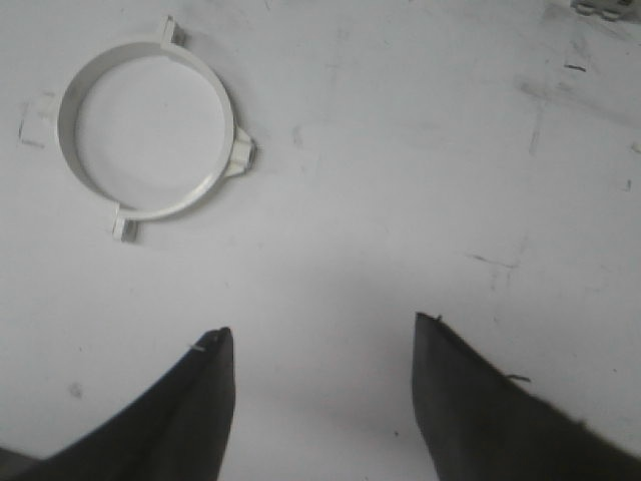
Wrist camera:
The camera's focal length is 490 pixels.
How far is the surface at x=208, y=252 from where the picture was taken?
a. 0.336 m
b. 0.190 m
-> a.
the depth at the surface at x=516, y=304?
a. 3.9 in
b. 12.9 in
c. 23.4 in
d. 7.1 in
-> b.
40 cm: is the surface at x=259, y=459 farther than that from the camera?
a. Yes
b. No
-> b.
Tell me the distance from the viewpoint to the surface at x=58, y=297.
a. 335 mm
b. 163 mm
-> a.
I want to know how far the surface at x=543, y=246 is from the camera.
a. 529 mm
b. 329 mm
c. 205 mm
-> b.
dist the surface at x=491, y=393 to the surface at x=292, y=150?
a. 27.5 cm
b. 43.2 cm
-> a.
